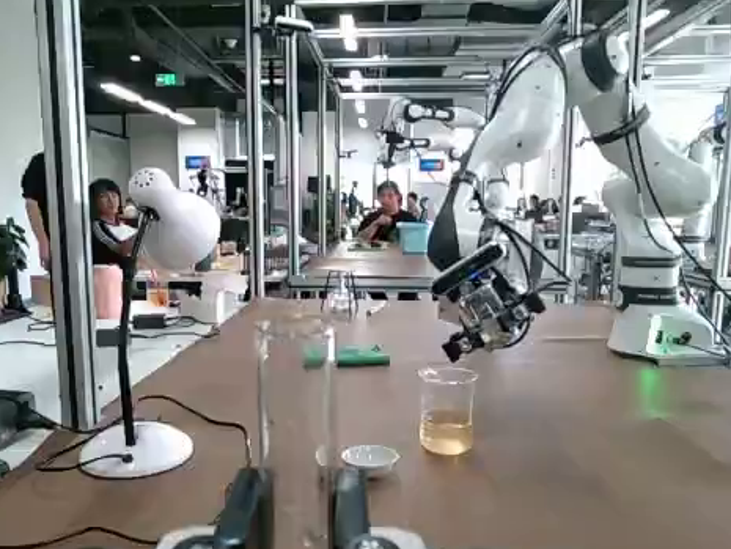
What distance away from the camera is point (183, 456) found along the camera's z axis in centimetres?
74.1

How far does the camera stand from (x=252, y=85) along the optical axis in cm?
205.0

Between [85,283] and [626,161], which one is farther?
[626,161]

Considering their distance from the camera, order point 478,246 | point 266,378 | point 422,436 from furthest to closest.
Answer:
point 478,246 > point 422,436 > point 266,378

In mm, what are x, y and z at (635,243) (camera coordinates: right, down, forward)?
(556, -64, 1286)

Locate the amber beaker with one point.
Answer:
[447, 411]

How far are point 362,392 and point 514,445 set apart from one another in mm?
300

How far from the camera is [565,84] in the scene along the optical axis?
110.1 centimetres

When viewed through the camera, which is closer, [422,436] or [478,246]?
[422,436]

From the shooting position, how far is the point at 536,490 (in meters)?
0.68

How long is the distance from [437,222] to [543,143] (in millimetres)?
209

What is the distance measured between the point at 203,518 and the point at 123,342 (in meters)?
0.22

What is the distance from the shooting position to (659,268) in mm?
1267

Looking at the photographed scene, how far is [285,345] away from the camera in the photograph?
143mm

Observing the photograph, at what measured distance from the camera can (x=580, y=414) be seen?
932mm

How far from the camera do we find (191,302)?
1727 millimetres

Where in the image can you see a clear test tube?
[296, 420]

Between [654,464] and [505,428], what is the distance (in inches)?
7.66

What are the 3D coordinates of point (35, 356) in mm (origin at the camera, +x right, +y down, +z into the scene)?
(-711, 176, 1269)
